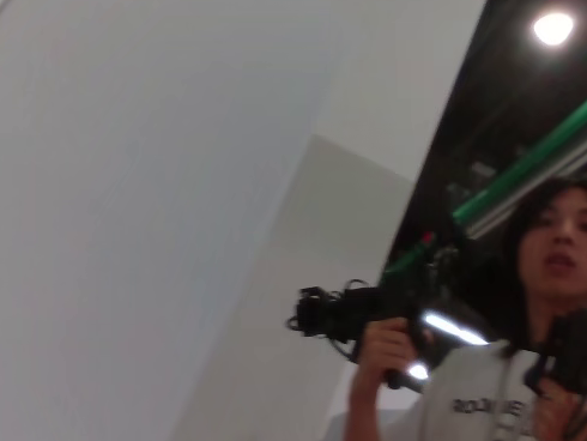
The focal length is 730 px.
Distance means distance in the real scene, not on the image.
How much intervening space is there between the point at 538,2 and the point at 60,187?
9.041 ft

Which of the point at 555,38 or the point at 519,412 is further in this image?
the point at 555,38

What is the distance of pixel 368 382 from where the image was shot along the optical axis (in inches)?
39.96

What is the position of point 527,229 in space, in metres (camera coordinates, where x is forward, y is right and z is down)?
(1.161, 0.374, 0.014)

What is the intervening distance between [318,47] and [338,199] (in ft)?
2.64

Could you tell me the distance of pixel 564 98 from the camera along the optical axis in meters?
3.31

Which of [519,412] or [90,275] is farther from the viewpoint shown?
[519,412]

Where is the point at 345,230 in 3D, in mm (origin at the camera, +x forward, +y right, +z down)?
(1651, 118, 23)

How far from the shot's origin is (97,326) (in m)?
0.72

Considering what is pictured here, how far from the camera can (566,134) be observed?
2701 mm

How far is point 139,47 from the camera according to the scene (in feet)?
2.64

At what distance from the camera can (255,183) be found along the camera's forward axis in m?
0.81

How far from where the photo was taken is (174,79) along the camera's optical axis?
2.655ft

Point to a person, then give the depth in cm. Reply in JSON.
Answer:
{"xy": [534, 320], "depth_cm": 113.9}

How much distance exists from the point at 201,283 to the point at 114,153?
163 mm

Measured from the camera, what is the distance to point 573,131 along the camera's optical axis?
267.4 centimetres

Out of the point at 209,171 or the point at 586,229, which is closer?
the point at 209,171

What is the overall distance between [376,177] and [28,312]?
1124 millimetres
